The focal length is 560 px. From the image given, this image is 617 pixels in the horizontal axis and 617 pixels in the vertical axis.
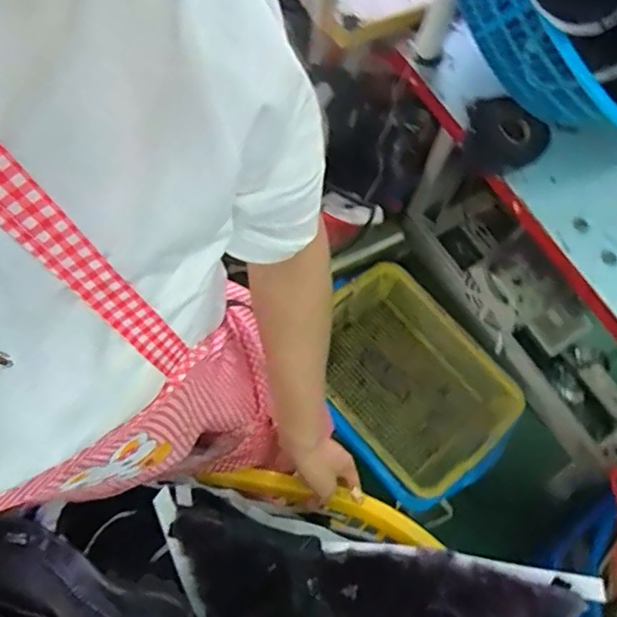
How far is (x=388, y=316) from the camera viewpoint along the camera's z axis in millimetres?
1460

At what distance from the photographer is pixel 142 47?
6.94 inches

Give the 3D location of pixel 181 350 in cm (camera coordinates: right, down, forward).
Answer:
(-6.5, 2.2, 28.6)

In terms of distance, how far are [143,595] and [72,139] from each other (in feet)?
1.35

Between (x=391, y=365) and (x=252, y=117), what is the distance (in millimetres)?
1263

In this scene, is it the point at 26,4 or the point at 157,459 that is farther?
the point at 157,459

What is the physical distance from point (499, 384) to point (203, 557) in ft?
3.35

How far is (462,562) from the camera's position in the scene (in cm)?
51.9

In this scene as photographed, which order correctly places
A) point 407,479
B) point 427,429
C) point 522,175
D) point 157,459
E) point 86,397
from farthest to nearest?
1. point 427,429
2. point 407,479
3. point 522,175
4. point 157,459
5. point 86,397

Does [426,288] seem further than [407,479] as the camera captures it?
Yes

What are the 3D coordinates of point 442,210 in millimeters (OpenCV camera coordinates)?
(390, -286, 1618)

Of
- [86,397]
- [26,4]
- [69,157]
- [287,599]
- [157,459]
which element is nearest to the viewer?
[26,4]

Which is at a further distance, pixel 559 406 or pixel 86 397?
pixel 559 406

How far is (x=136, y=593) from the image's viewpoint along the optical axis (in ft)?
1.54

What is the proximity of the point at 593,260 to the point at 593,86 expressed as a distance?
27.2cm

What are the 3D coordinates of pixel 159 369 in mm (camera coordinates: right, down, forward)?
(-75, 31, 280)

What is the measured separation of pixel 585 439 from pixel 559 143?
679mm

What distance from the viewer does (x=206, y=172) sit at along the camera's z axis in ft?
0.66

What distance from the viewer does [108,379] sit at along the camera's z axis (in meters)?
0.26

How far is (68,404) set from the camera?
253 millimetres

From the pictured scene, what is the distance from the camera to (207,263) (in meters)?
0.26

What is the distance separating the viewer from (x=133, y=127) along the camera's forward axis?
18.9cm

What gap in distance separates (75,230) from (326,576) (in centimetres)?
47.2
